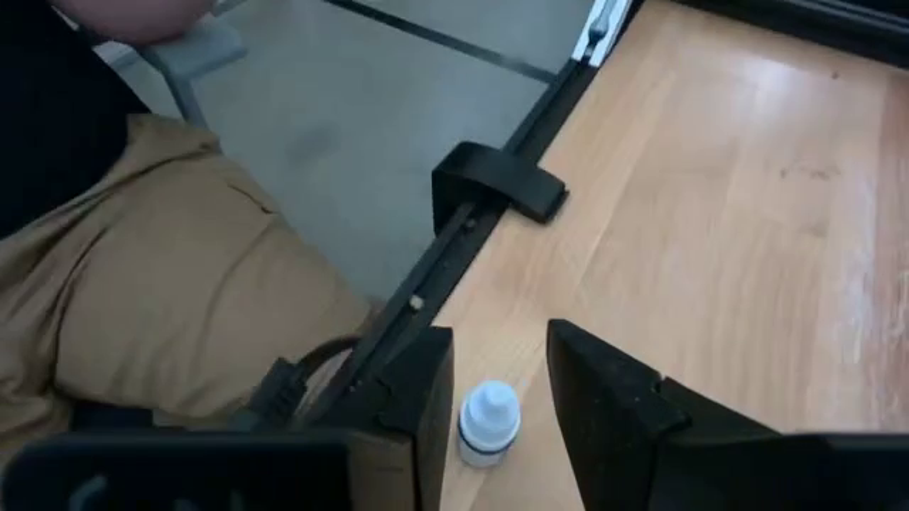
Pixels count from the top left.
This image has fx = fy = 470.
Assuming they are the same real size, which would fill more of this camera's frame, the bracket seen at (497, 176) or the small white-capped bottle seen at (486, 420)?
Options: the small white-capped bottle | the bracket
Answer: the small white-capped bottle
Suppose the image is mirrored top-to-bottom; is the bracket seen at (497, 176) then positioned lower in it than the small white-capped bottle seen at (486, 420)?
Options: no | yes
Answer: yes
